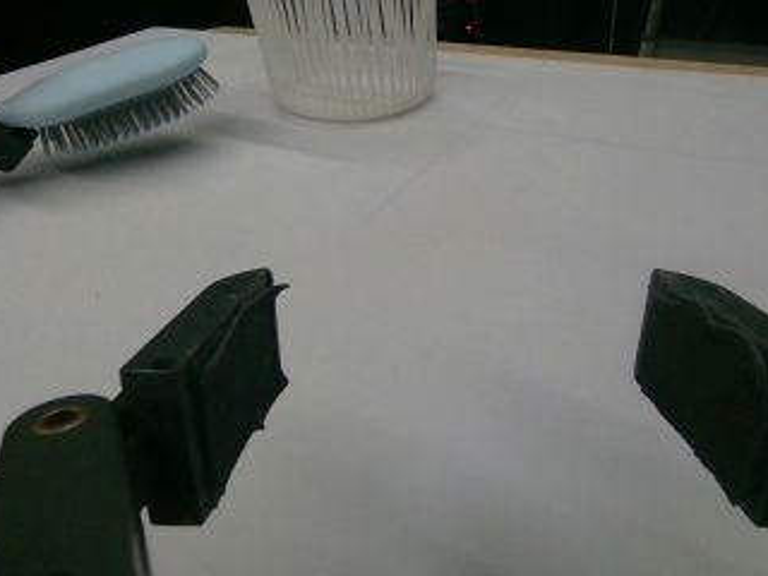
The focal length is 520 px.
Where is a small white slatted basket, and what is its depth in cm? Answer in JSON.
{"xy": [349, 49], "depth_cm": 32.6}
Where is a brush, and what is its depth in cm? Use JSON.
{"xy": [109, 99], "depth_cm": 30.7}
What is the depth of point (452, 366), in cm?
18.3
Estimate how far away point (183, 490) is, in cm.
6.9
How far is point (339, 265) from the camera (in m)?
0.233
